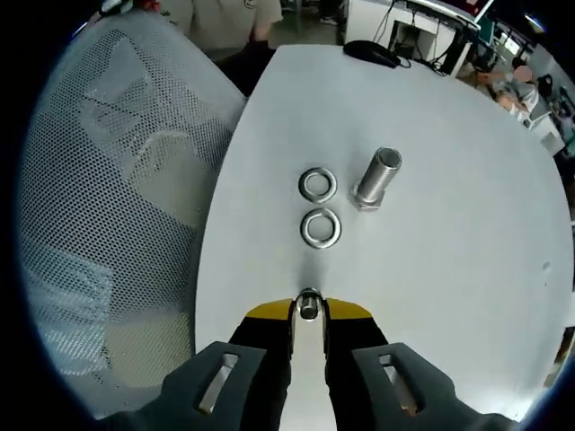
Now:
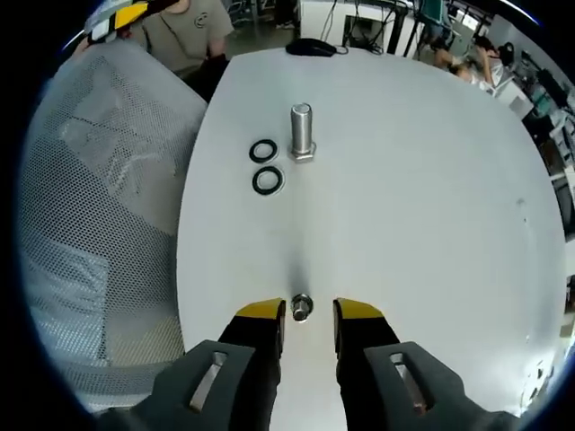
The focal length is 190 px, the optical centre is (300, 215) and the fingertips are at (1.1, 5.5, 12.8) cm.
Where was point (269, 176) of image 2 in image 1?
[323, 224]
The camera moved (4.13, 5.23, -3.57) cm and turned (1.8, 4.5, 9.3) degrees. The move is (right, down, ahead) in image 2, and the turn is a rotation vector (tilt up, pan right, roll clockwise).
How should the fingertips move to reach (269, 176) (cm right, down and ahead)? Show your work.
Same point in image 1: (323, 224)
Lens distortion: small
Without the rotation = (323, 224) rotated by (-1.8, -4.5, -9.3) degrees = (310, 227)
Shift in y = 227 - 176 = 51 px
Pixels from centre = 227 - 215 = 12 px
Depth = (focal length · move down - pixels from centre · move ahead) / shift = (190 · 5.23 - 12 · (-3.57)) / 51 = (993.7 - (-42.84)) / 51 = 1036.54 / 51 = 20.3 cm
Right of the camera ≈ -3.5 cm
Down from the camera ≈ -4.3 cm
From the fingertips = (right, down, depth) - fingertips = (-3.5, -4.3, 20.3) - (1.1, 5.5, 12.8) = (-4.6, -9.8, 7.5) cm
Would the fingertips close on that exact spot? no
